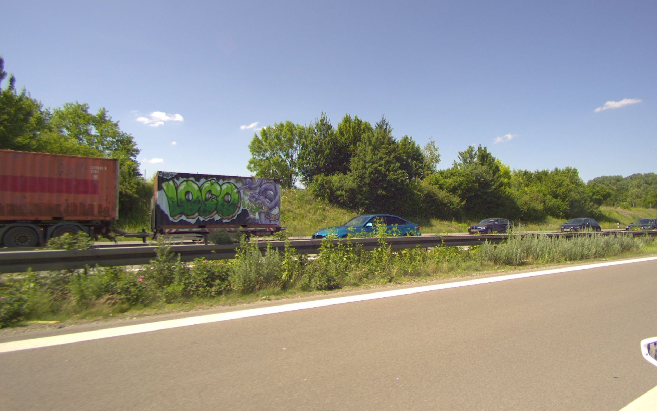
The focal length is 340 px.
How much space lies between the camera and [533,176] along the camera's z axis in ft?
225

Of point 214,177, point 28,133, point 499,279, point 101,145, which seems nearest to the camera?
point 499,279

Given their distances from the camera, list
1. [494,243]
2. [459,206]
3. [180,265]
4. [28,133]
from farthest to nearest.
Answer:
[459,206] > [28,133] > [494,243] > [180,265]

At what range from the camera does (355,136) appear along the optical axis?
1666 inches

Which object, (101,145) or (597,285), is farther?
(101,145)

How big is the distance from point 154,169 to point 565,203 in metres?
64.0

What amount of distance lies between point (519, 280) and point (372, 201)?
100ft

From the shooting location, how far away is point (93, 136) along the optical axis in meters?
30.7

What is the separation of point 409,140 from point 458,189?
11430 millimetres

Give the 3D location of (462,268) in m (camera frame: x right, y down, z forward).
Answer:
(3.33, 1.46, 8.52)

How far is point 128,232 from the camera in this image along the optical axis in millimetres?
15699

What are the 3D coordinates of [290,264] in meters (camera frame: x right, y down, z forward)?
(-0.83, 1.11, 6.87)

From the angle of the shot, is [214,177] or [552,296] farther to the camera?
[214,177]

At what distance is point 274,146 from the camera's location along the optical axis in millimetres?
39756

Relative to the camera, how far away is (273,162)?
4258cm

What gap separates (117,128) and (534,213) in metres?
56.4

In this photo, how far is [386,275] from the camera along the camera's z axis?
703 centimetres

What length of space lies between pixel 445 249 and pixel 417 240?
5.07ft

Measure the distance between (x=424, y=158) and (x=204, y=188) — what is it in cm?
4214

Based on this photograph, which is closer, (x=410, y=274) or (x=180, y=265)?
(x=180, y=265)

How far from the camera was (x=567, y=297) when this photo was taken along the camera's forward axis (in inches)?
237

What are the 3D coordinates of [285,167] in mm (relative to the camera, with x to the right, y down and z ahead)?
(-5432, -4614, 40376)

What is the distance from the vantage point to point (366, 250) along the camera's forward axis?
8536 millimetres
